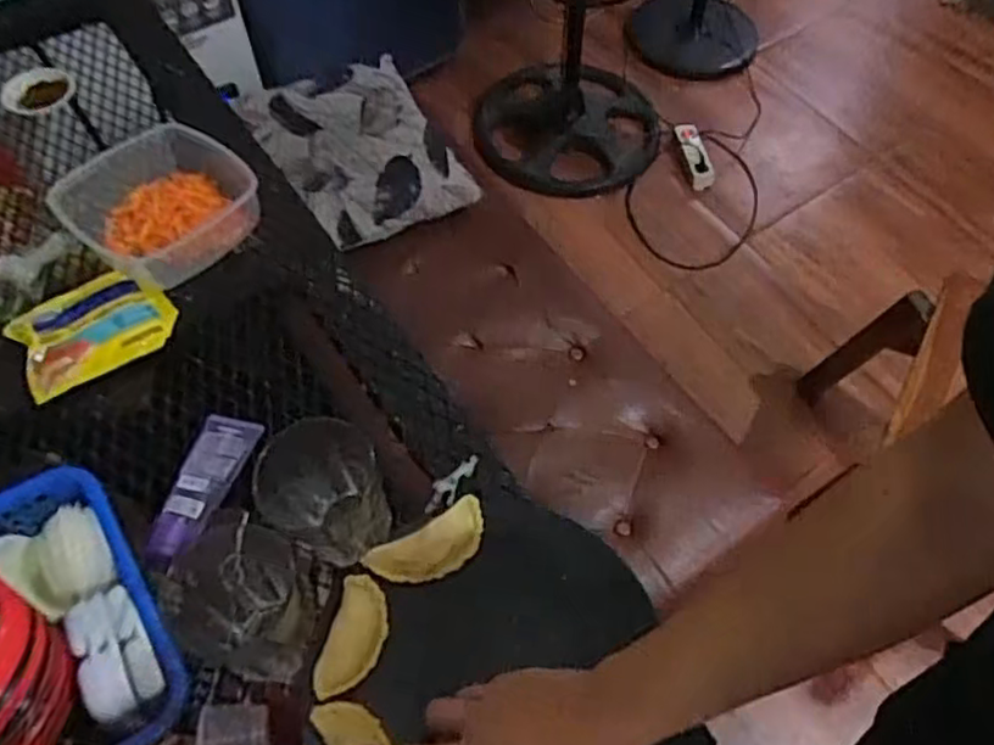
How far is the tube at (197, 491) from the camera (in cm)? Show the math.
Edge pixels: (239, 419), (150, 565)
True span ≈ 14.6 cm
Span in the image = √((239 - 150)² + (565 - 419)²) = 171 px
Focal length ≈ 800 px
Distance from the camera = focal length · true span / span in the image = 800 · 14.6 / 171 = 68.3 cm
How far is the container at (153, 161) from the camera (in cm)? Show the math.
Edge pixels: (97, 256), (235, 153)
True span ≈ 17.9 cm
Span in the image = √((235 - 97)² + (256 - 153)²) = 172 px
Distance from the camera = focal length · true span / span in the image = 800 · 17.9 / 172 = 83.3 cm
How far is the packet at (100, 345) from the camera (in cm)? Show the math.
Edge pixels: (25, 379), (177, 308)
True span ≈ 16.0 cm
Span in the image = √((177 - 25)² + (379 - 308)²) = 168 px
Distance from the camera = focal length · true span / span in the image = 800 · 16.0 / 168 = 76.2 cm
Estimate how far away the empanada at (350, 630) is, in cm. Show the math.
Edge pixels: (367, 574), (323, 701)
True span ≈ 10.2 cm
Span in the image = √((367 - 323)² + (701 - 574)²) = 134 px
Distance from the camera = focal length · true span / span in the image = 800 · 10.2 / 134 = 60.9 cm
